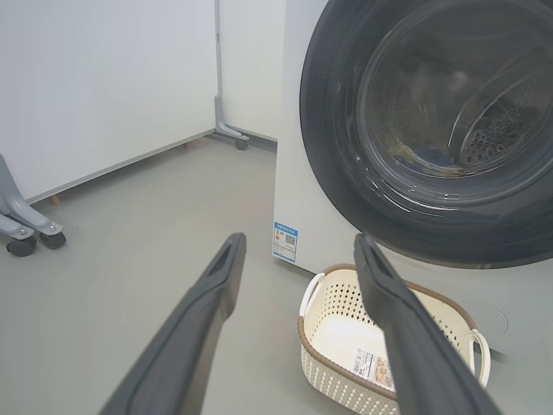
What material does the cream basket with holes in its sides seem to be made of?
plastic
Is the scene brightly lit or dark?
brightly lit
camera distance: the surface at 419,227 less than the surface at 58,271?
Yep
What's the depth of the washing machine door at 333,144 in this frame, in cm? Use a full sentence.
As far as I can tell, the washing machine door at 333,144 is 49.3 cm from the camera.
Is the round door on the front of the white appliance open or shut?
shut
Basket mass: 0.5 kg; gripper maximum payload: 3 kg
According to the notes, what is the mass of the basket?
0.5 kg
